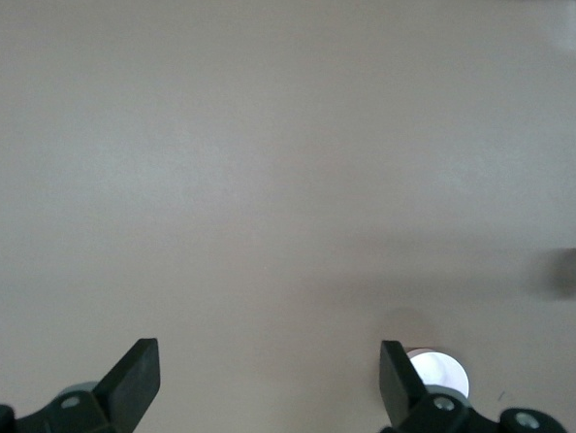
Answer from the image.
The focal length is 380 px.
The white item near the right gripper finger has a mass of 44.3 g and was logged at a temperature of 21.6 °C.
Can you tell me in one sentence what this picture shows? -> Two black gripper fingers reach in over a plain greyish-beige surface, with a bright white round item partly behind the right one.
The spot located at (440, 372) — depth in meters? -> ~0.61 meters
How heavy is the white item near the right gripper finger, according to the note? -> 44.3 g
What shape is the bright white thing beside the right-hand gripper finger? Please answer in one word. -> Round
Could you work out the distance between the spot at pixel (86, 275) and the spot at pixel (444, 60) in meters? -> ~0.68 meters
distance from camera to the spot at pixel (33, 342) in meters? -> ~0.63 meters
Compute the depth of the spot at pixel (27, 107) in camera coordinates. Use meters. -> ~0.61 meters
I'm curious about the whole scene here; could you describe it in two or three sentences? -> Most of the view is a bare, slightly shiny greyish-beige surface with soft patches of light and shadow. Two black gripper fingers with visible screws come in from the bottom corners, and a bright white rounded item sits partly hidden behind the right one. A blurry dark patch shows at the right edge.
